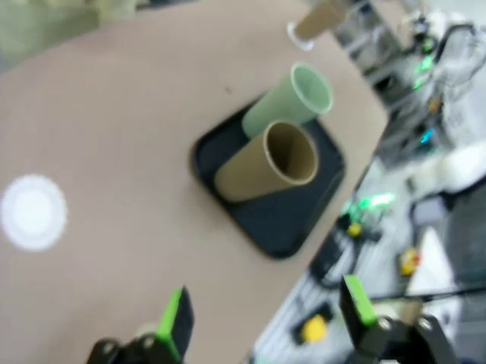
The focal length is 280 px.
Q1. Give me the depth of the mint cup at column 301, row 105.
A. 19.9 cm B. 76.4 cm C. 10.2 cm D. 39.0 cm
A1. D

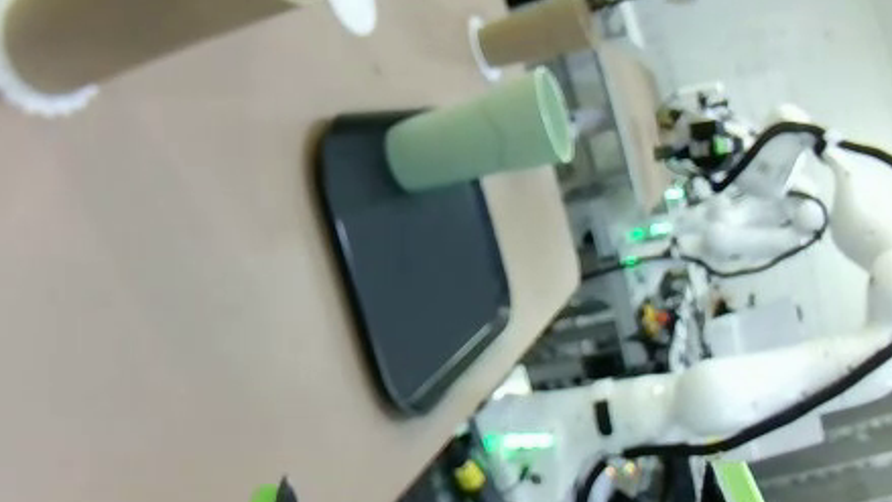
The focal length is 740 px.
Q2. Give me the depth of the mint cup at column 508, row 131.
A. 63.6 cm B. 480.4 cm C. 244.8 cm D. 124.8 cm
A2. A

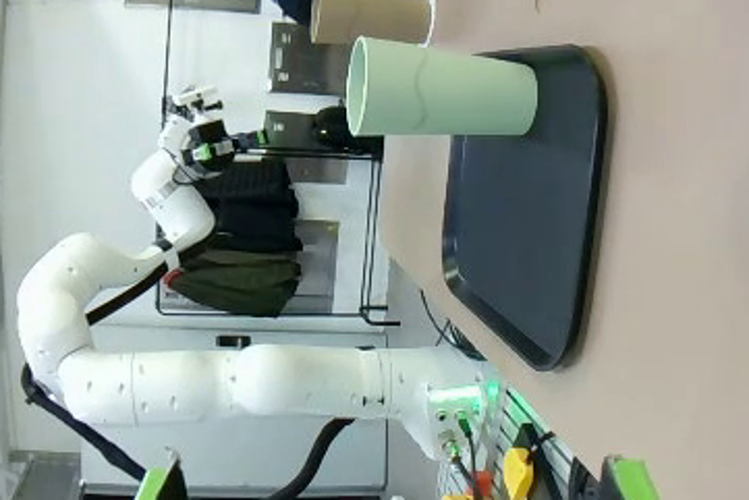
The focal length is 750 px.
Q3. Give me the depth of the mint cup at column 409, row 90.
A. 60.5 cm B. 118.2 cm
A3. A

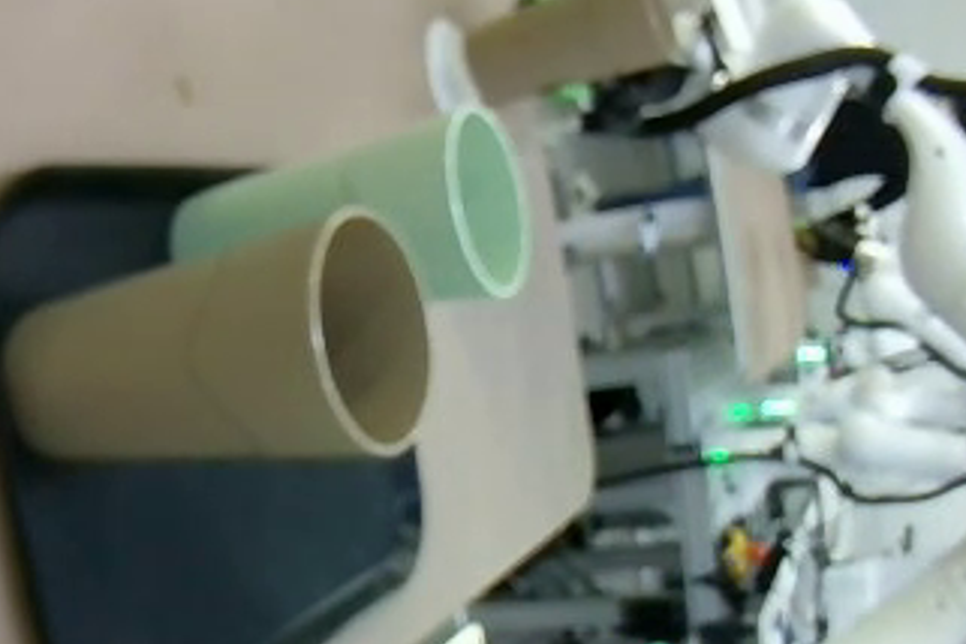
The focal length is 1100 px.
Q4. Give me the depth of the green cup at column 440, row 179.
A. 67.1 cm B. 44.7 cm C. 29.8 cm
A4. B

